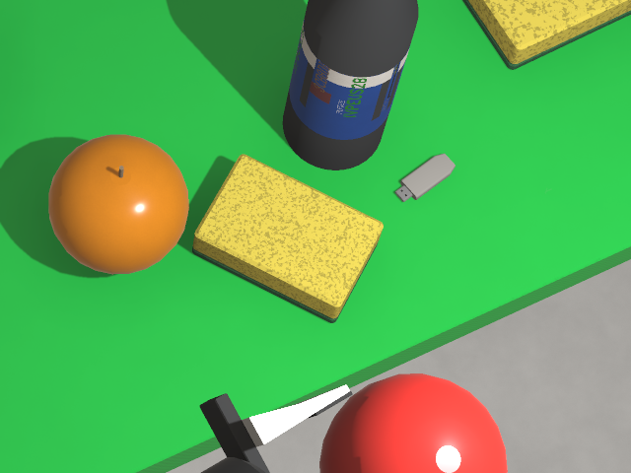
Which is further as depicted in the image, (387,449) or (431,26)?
(431,26)

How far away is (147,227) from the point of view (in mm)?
1206

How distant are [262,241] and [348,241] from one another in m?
0.049

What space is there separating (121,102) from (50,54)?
0.172 ft

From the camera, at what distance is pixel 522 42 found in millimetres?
1320

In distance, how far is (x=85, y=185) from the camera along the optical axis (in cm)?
120.4

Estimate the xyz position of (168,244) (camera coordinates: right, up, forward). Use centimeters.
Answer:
(-8.2, -0.5, 122.4)

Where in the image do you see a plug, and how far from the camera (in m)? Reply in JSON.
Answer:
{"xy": [425, 177], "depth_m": 1.301}

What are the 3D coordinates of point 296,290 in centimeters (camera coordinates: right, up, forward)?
(-1.1, -3.0, 124.4)

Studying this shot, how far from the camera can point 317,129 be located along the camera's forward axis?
49.67 inches

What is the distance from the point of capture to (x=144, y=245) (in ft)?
3.972

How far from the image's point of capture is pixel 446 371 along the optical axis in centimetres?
223.4

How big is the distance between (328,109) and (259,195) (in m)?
0.066

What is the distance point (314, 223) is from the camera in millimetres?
1257

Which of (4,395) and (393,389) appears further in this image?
(4,395)

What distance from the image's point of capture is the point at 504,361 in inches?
88.42

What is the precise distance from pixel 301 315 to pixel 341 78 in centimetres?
14.6

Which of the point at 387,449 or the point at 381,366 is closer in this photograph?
the point at 387,449
